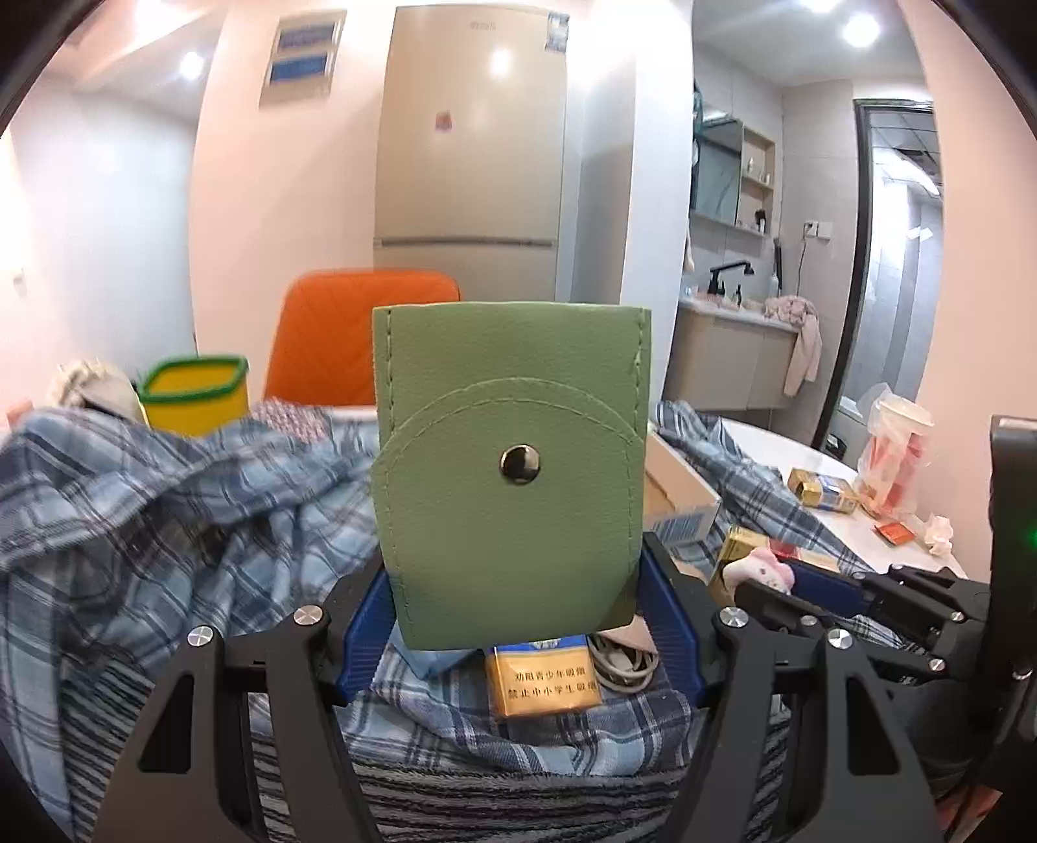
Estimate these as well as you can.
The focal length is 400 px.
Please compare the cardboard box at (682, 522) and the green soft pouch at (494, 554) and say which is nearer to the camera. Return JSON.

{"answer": "green soft pouch"}

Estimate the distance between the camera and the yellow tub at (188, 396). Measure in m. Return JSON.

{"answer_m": 0.311}

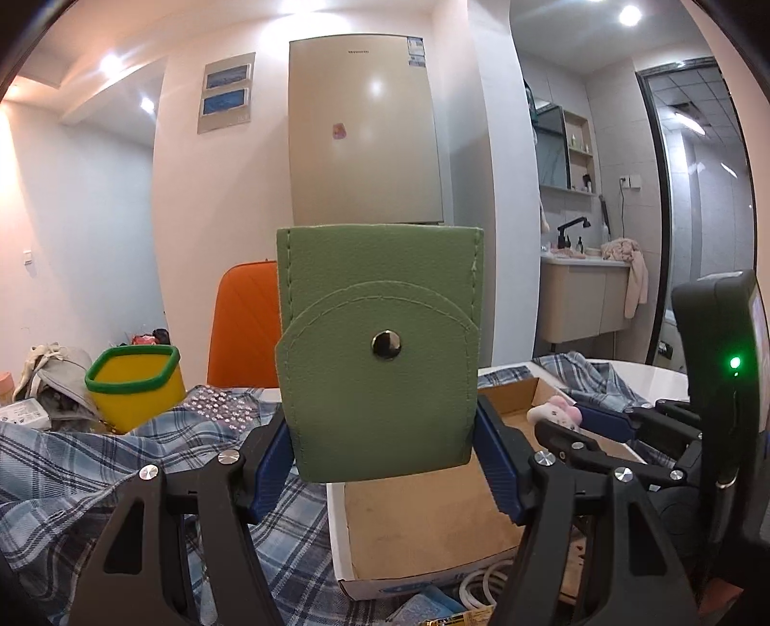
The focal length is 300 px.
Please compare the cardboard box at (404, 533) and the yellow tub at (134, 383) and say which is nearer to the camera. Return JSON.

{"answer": "cardboard box"}

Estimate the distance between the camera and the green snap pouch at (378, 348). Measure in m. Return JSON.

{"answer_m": 0.095}

